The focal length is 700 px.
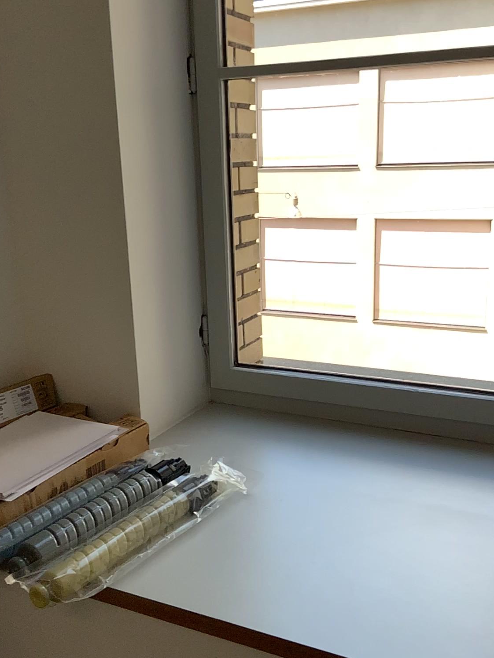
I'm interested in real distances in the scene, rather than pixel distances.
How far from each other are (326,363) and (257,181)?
1168 mm

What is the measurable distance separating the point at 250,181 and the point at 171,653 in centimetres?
122

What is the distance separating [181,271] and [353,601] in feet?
2.96

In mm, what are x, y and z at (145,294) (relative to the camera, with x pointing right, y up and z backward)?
(-224, 76, -1545)

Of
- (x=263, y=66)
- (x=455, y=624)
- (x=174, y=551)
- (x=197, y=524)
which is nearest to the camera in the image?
(x=455, y=624)

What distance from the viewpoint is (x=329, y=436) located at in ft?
5.21

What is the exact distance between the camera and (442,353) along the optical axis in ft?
6.91

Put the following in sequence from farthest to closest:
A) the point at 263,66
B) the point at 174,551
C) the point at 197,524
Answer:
the point at 263,66 > the point at 197,524 > the point at 174,551

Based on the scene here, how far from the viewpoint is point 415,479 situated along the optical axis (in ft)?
4.50

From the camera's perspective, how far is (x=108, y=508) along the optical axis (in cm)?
119

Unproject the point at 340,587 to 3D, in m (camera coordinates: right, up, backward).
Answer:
(0.14, -0.38, -1.03)

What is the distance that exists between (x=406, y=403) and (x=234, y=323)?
19.2 inches

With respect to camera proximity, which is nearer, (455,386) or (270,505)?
(270,505)

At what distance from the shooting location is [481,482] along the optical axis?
135 centimetres

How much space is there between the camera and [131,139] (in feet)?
4.72

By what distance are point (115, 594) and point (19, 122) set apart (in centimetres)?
98

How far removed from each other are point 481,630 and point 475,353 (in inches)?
46.6

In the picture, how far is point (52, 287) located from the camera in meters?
1.56

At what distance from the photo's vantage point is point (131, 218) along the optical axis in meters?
1.47

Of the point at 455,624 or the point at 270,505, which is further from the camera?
the point at 270,505

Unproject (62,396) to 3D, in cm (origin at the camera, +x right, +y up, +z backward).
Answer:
(-42, -16, -163)

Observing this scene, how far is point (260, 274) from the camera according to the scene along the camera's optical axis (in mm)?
2062
